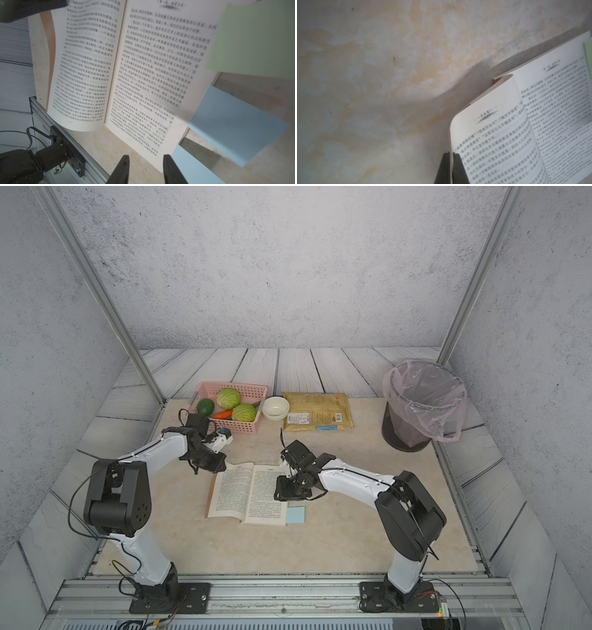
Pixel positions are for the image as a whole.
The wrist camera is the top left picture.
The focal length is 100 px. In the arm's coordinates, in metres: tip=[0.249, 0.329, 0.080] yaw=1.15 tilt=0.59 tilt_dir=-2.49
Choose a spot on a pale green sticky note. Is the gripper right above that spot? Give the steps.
Pale green sticky note: at (255, 36)
Where the gripper would land: (170, 129)
Error right in the picture ≈ 0.069 m
Error up in the picture ≈ 0.098 m
Picture right, in the arm's axes = (cos(yaw), sin(yaw)) = (cos(1.15), sin(1.15)) = (0.408, 0.913)
Picture up, in the arm's axes = (-sin(yaw), cos(yaw)) = (-0.913, 0.408)
Move = error right × picture right + error up × picture up = 0.069 × (0.408, 0.913) + 0.098 × (-0.913, 0.408) = (-0.061, 0.103) m
Target = tip + move = (0.249, 0.329) + (-0.061, 0.103) = (0.188, 0.432) m
Length of the move = √((-0.061)² + 0.103²) = 0.120 m
Lined up (within 0.02 m)? 0.120 ≥ 0.02, so no
